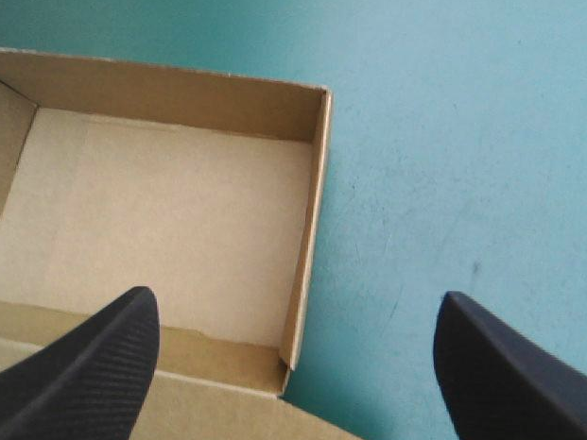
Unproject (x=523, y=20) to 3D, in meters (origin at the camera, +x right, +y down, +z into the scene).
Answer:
(0.211, -0.184, 0.425)

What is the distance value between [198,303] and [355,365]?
13.4cm

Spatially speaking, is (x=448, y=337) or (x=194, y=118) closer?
(x=448, y=337)

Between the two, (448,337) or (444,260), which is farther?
(444,260)

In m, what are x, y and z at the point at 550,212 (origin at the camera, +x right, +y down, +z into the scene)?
(0.211, -0.006, 0.387)

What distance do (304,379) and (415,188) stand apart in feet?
0.59

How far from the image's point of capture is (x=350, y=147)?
1.336ft

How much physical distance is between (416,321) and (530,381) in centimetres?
30.5

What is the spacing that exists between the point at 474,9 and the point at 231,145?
0.26 metres

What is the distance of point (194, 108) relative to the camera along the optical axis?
369mm

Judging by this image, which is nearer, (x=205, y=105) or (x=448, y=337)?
(x=448, y=337)

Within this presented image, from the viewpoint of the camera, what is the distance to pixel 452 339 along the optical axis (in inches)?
4.40

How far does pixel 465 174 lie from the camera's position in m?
0.40

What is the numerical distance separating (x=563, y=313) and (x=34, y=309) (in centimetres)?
41.2

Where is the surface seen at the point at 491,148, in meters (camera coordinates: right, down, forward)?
(0.169, -0.061, 0.401)

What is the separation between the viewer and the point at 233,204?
39.8 cm

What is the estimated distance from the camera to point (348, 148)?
40.7cm

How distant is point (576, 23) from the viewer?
42.2 centimetres

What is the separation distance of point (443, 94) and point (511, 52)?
0.07 m

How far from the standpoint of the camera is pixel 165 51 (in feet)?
1.42

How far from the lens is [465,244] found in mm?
386
